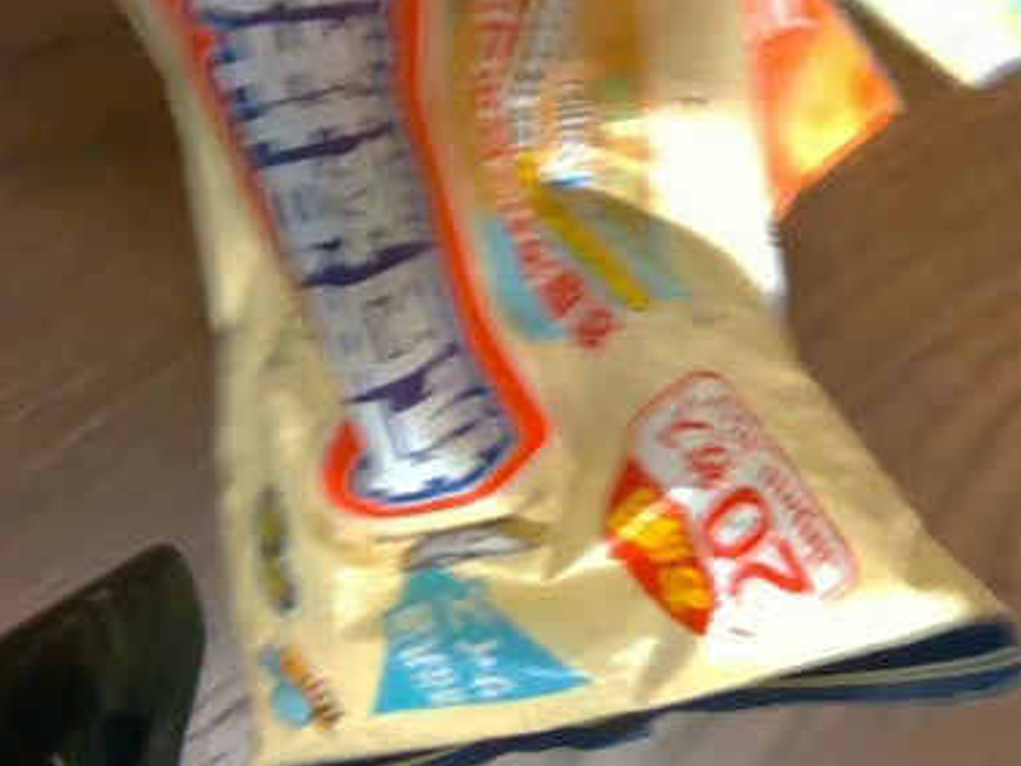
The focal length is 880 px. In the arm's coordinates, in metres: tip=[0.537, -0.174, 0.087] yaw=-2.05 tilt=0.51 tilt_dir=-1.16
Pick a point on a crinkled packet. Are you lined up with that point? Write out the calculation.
Crinkled packet: pixel (577, 531)
Where the gripper would land: (529, 499)
Offset right in the picture ≈ 0.008 m
Offset up in the picture ≈ -0.006 m
Picture right, in the arm's axes = (cos(yaw), sin(yaw)) = (cos(-2.05), sin(-2.05)) = (-0.461, -0.887)
Picture up, in the arm's axes = (-sin(yaw), cos(yaw)) = (0.887, -0.461)
Move = offset right × picture right + offset up × picture up = 0.008 × (-0.461, -0.887) + (-0.006) × (0.887, -0.461) = (-0.009, -0.004) m
Target = tip + move = (0.537, -0.174) + (-0.009, -0.004) = (0.528, -0.178) m
Distance to move = √((-0.009)² + (-0.004)²) = 0.010 m
Lined up (within 0.02 m)? 0.010 < 0.02, so yes
